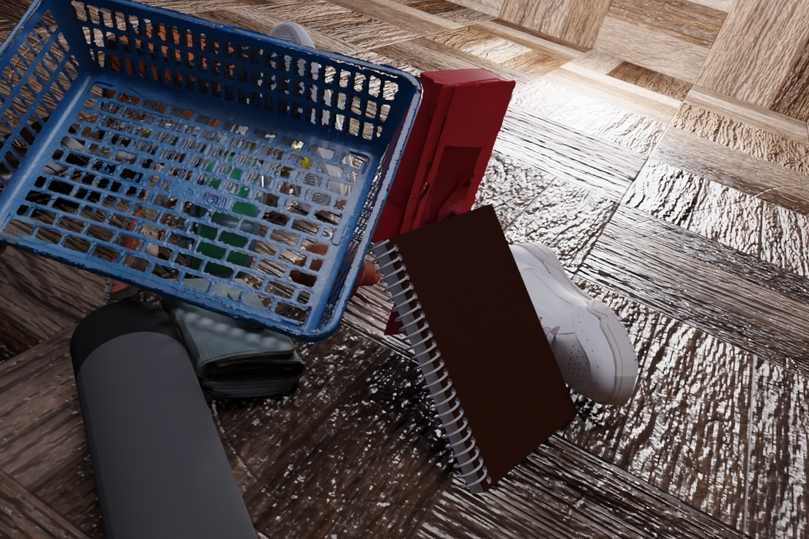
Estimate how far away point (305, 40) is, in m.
0.885
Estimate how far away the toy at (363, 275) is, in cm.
76.9
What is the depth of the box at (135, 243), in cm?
72.8
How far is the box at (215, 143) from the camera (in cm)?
83.9
